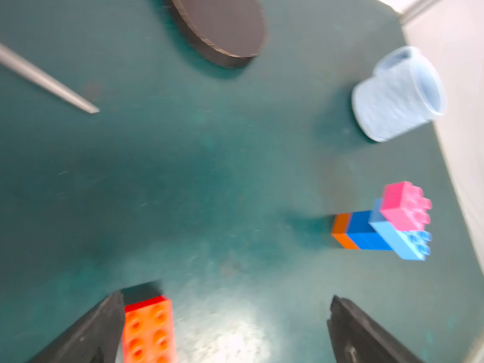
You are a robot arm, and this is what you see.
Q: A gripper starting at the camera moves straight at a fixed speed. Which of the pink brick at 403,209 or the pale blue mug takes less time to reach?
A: the pink brick
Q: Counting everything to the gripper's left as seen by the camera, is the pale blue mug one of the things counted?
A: no
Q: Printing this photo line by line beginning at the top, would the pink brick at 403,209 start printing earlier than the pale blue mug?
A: no
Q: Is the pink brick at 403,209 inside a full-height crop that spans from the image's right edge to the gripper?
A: yes
